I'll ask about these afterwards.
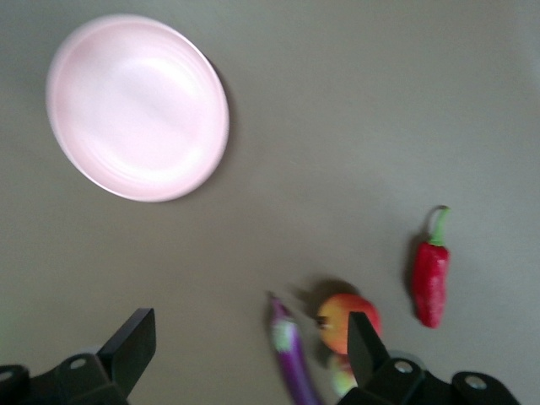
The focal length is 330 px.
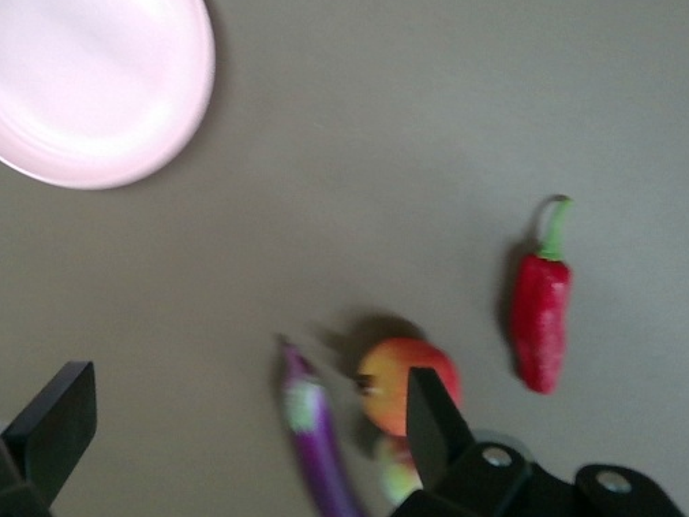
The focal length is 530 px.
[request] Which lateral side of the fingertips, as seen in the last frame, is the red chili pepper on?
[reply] right
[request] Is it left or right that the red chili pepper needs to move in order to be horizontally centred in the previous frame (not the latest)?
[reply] left
